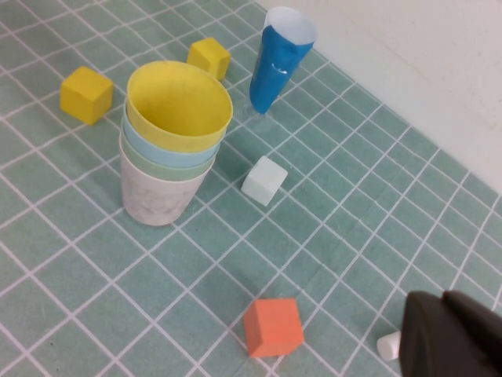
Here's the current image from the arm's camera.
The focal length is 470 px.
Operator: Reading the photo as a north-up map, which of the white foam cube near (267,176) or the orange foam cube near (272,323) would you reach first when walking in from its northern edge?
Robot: The white foam cube
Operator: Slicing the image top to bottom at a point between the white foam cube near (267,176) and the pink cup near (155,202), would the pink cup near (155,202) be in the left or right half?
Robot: Left
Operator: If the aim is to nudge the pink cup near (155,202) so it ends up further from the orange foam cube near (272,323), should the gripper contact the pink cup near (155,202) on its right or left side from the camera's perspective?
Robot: Right
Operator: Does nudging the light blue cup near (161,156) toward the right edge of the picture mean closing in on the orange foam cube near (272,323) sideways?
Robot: Yes
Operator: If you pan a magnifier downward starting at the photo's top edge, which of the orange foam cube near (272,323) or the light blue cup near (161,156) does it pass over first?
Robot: The light blue cup
